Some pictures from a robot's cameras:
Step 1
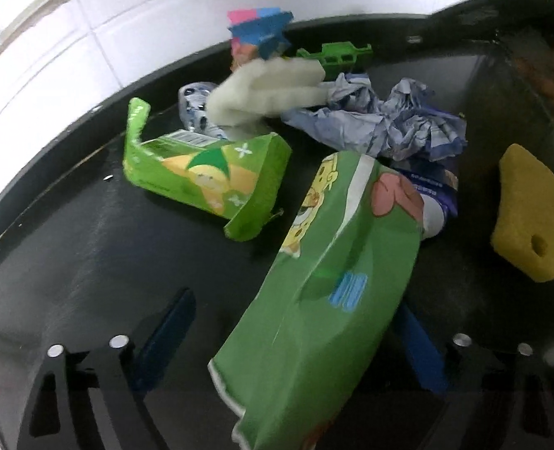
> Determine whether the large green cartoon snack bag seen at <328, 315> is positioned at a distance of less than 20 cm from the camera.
Yep
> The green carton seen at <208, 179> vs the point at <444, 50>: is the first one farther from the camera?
Nope
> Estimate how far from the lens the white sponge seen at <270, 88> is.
Estimated at 13.8 cm.
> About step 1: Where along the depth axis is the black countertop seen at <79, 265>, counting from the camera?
Looks like 15.4 cm.
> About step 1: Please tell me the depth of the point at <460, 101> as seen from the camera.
Estimated at 18.6 cm.
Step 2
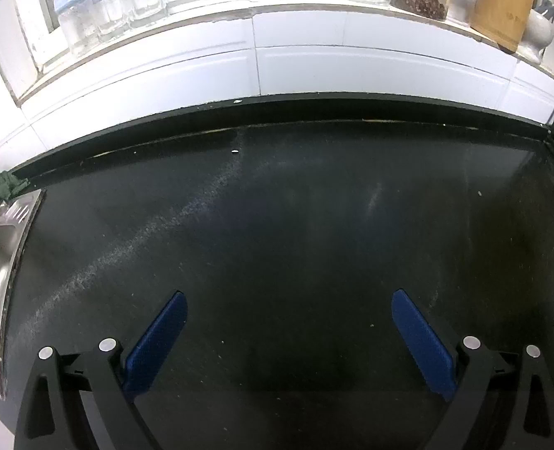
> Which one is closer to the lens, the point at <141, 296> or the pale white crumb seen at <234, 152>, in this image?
The point at <141, 296> is nearer the lens.
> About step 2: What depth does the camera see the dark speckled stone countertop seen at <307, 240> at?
Close to 24.4 cm.
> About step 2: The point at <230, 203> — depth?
About 27.5 cm from the camera.
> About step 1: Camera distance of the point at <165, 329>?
8.3 cm, roughly.
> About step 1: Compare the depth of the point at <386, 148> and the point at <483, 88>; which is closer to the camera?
Looks like the point at <386, 148>.
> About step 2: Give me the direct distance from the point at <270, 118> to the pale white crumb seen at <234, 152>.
roughly 7.5 cm
